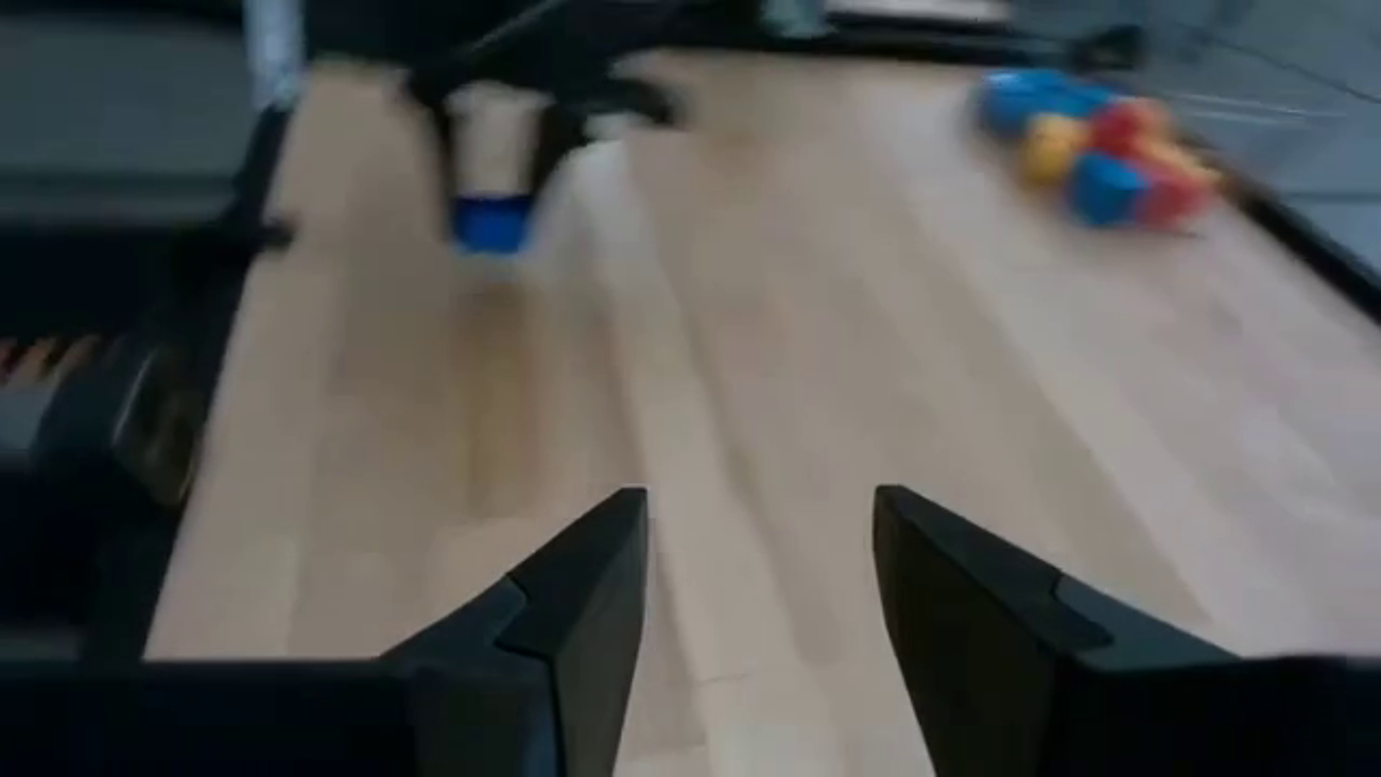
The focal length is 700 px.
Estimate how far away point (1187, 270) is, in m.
0.505
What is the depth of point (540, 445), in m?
0.320
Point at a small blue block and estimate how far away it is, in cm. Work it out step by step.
Pixel: (1105, 191)
Edges: (1073, 173), (1135, 209)
Apparent size = √((1135 - 1073)² + (209 - 173)²) = 72 px
Physical size ≈ 5.1 cm
Distance = focal length × physical size / apparent size = 700 × 5.1 / 72 = 49.6 cm
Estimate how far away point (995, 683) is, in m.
0.070
